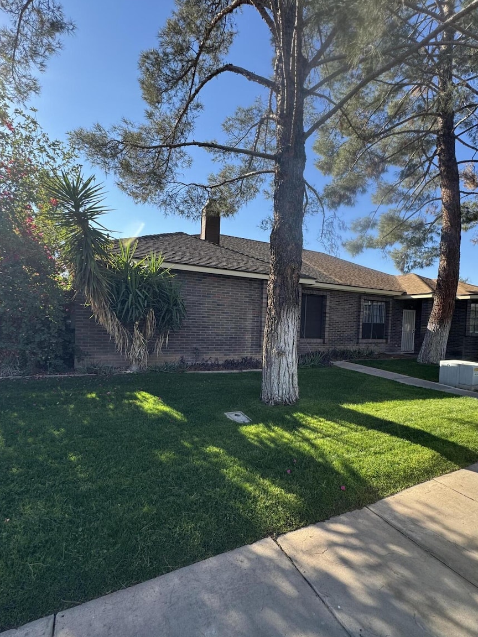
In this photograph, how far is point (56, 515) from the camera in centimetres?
244

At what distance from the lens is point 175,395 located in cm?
594

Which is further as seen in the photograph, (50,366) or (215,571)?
(50,366)

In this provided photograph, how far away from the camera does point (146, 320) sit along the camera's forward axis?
7.56m

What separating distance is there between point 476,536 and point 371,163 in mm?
9221

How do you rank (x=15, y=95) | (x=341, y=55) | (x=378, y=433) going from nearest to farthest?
(x=378, y=433)
(x=341, y=55)
(x=15, y=95)

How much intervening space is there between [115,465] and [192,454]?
0.80m

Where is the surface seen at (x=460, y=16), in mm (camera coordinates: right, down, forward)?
(3045, -4135, 4456)

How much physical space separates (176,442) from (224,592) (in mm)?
2134

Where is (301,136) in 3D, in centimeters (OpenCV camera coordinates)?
(109, -314, 564)

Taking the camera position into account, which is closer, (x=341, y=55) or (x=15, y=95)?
(x=341, y=55)

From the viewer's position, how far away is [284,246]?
5.45 m

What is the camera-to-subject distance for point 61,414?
467 centimetres

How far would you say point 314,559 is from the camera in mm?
2091

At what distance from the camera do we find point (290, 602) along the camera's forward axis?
177cm

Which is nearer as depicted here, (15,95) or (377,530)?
(377,530)

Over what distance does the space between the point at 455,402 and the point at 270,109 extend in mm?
7446

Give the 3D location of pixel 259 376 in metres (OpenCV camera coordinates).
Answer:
(0.52, 1.48, 7.96)

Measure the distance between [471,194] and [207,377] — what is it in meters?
11.6

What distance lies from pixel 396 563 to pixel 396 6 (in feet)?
20.9

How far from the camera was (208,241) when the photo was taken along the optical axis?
12.4 meters

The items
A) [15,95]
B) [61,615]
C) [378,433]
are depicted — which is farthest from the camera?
[15,95]

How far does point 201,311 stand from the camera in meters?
9.32
